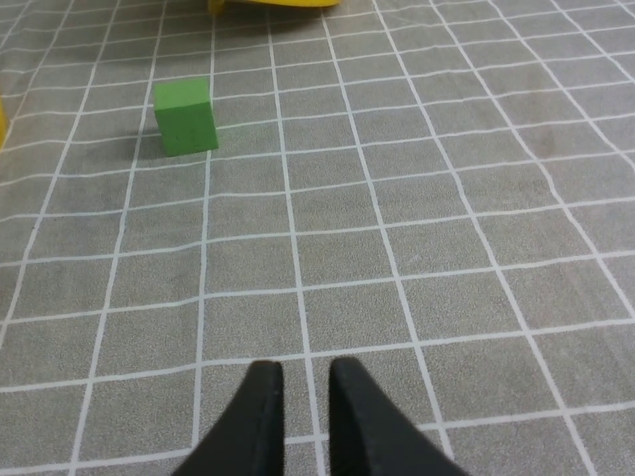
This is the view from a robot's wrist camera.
measured depth of the green cube located at [182, 96] = 38.8 centimeters
grip width for the green cube located at [182, 96] = 3.5 centimeters
